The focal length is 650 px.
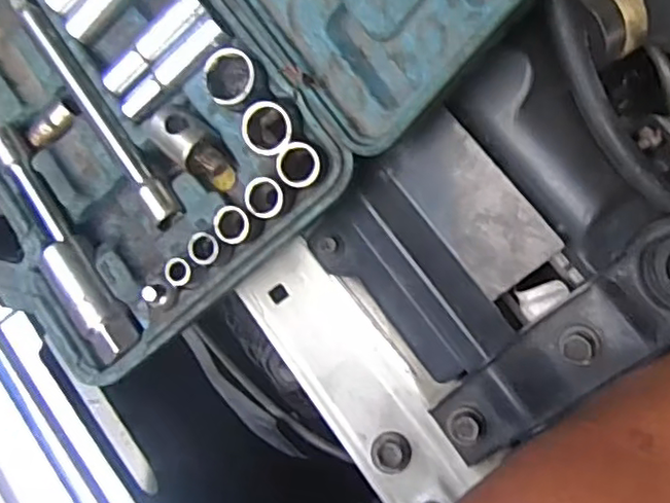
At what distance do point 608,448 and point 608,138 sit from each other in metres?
0.125

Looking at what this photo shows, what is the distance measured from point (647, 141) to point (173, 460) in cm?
35.7

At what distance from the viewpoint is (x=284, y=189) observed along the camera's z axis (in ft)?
0.952

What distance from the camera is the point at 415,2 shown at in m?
0.250

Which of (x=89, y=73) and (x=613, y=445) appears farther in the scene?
(x=89, y=73)

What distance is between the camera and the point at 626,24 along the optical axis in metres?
0.294

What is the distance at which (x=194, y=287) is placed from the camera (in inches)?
12.18

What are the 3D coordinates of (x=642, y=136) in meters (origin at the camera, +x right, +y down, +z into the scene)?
(0.143, -0.054, 0.299)

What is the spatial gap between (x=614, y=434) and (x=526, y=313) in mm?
78

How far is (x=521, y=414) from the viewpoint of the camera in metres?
0.296

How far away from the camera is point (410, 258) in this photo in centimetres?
31.1

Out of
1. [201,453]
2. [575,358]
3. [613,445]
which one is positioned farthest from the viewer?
[201,453]

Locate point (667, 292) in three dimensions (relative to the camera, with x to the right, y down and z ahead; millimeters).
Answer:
(140, 17, 274)

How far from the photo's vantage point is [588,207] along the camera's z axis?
0.289 meters

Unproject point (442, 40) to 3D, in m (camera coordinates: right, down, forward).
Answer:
(0.042, -0.083, 0.251)

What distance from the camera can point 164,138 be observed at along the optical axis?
11.97 inches

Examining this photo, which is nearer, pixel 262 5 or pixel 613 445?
pixel 613 445

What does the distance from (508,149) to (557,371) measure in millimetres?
103

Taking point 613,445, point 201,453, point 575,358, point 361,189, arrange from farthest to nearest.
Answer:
1. point 201,453
2. point 361,189
3. point 575,358
4. point 613,445

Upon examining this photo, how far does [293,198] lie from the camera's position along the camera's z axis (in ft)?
0.970

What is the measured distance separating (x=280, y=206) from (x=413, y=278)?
0.073m

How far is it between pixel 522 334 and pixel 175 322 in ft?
0.528

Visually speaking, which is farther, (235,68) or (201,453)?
(201,453)
